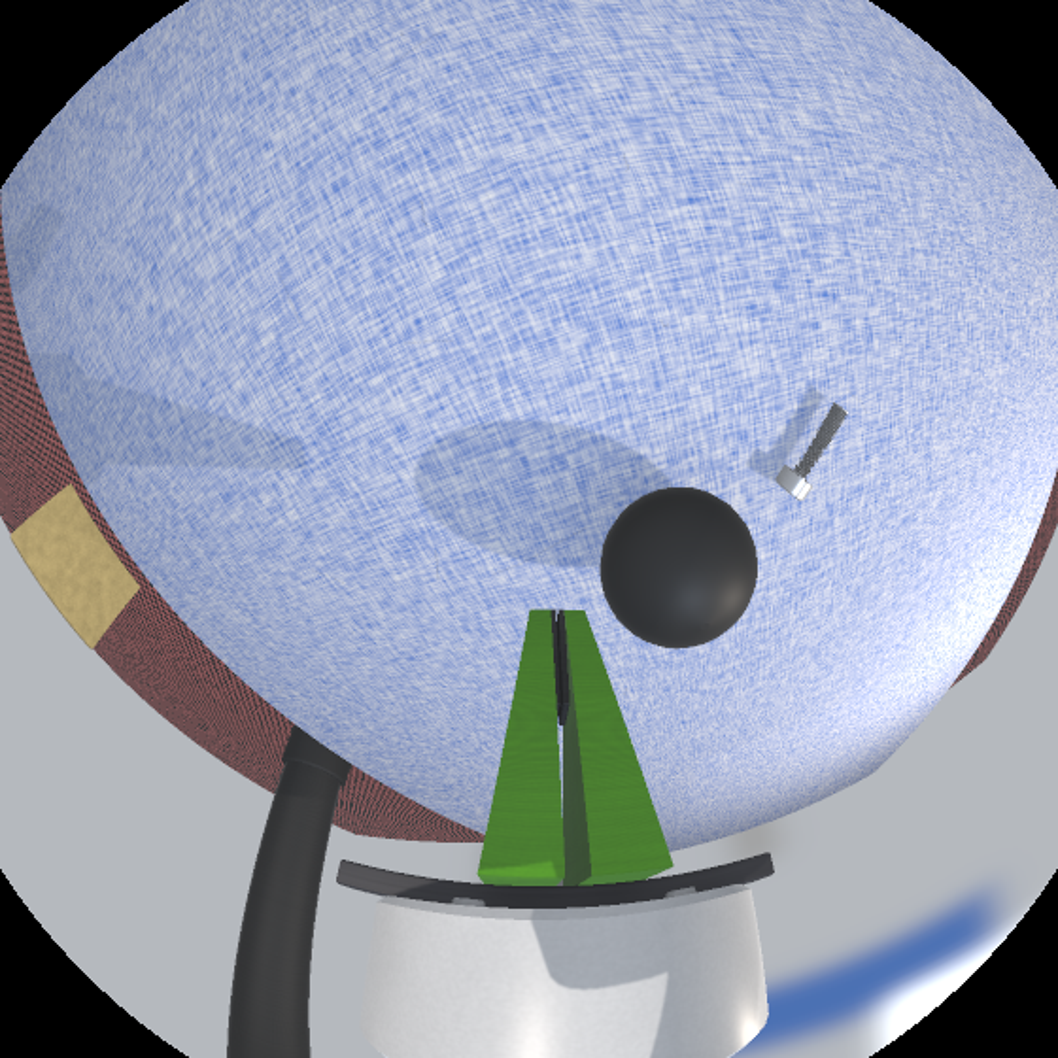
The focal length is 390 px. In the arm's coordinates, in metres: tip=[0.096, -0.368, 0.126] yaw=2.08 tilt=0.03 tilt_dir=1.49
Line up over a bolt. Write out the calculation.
Bolt: pixel (798, 477)
Spot straight below the gripper: (546, 503)
Error right in the picture ~ 0.123 m
Error up in the picture ~ 0.031 m
Picture right, in the arm's axes = (cos(yaw), sin(yaw)) = (cos(2.08), sin(2.08)) = (-0.487, 0.873)
Picture up, in the arm's axes = (-sin(yaw), cos(yaw)) = (-0.873, -0.487)
Move = error right * picture right + error up * picture up = 0.123 * (-0.487, 0.873) + 0.031 * (-0.873, -0.487) = (-0.087, 0.092) m
New position = tip + move = (0.096, -0.368) + (-0.087, 0.092) = (0.009, -0.276) m
Length of the move = sqrt((-0.087)**2 + 0.092**2) = 0.127 m
Lined up before the move (within 0.02 m)? 0.127 >= 0.02, so no
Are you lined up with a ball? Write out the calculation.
Ball: pixel (679, 567)
Spot straight below the gripper: (546, 503)
Error right in the picture ~ 0.044 m
Error up in the picture ~ 0.011 m (measured parallel to the ground, though from here the point appears below the landing spot)
Picture right, in the arm's axes = (cos(yaw), sin(yaw)) = (cos(2.08), sin(2.08)) = (-0.487, 0.873)
Picture up, in the arm's axes = (-sin(yaw), cos(yaw)) = (-0.873, -0.487)
Move = error right * picture right + error up * picture up = 0.044 * (-0.487, 0.873) + 0.011 * (-0.873, -0.487) = (-0.031, 0.033) m
New position = tip + move = (0.096, -0.368) + (-0.031, 0.033) = (0.065, -0.335) m
Length of the move = sqrt((-0.031)**2 + 0.033**2) = 0.045 m
Lined up (within 0.02 m)? 0.045 >= 0.02, so no
